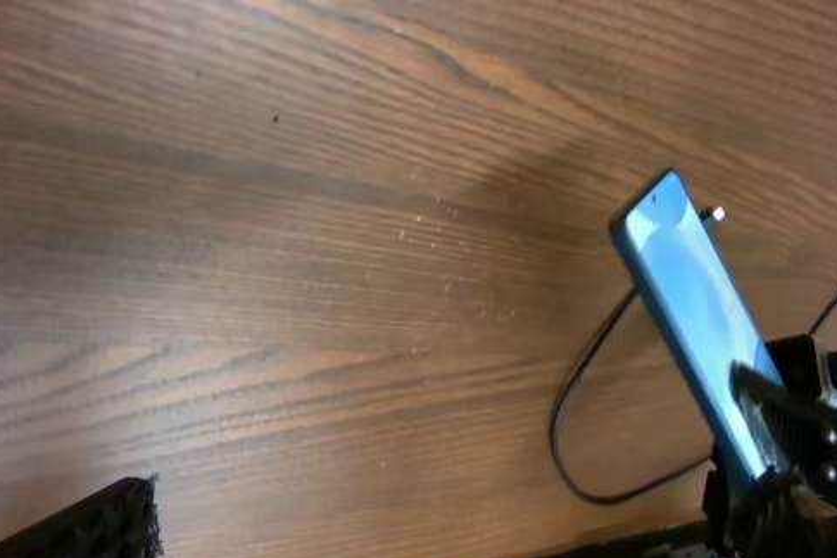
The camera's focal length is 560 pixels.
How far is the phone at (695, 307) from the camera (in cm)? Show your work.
True span ≈ 13.5 cm
Opposite edges: (640, 193), (773, 466)
Span in pixels = √((773 - 640)² + (466 - 193)²) = 304 px
Distance = focal length × true span / span in pixels = 560 × 13.5 / 304 = 24.9 cm
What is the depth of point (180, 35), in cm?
20.8
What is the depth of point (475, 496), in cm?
41.7
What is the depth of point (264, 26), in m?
0.219
